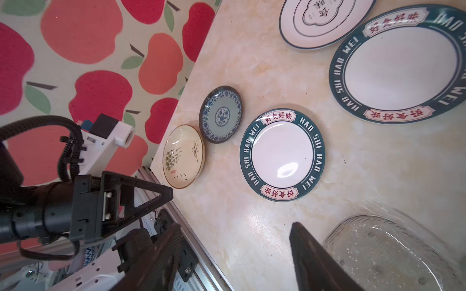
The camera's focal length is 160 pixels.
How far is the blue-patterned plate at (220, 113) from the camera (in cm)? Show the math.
Physical span ≈ 15.1 cm
Edge pixels: (213, 142), (228, 86)
Apparent span = sqrt((228 - 213)^2 + (142 - 86)^2) = 58 px
Depth = focal length * physical span / apparent span = 160 * 15.1 / 58 = 41.7 cm
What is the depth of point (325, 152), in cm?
29.1
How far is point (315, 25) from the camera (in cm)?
35.0
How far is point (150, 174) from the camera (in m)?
0.627
